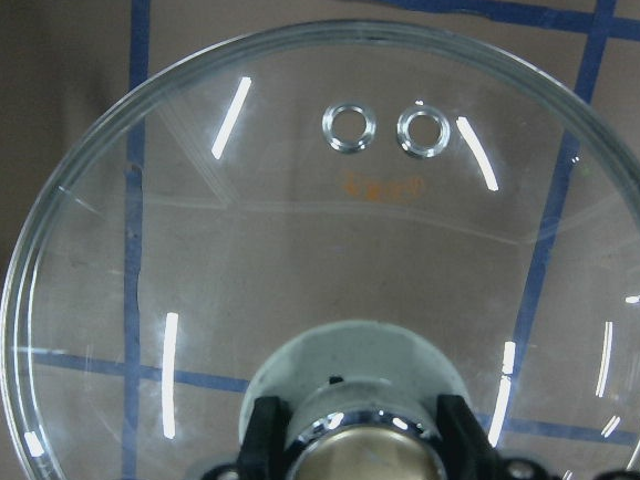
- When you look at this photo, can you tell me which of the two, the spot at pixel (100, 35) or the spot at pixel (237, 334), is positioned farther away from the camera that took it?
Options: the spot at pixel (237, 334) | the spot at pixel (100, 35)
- the spot at pixel (237, 334)
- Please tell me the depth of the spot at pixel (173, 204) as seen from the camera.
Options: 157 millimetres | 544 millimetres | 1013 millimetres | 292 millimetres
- 292 millimetres
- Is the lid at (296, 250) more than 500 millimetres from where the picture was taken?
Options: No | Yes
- No
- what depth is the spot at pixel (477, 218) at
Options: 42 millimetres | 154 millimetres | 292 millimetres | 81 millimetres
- 292 millimetres
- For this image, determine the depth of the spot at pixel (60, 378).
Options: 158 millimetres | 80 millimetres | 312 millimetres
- 312 millimetres
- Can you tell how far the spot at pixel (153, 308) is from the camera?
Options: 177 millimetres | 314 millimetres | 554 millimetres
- 314 millimetres
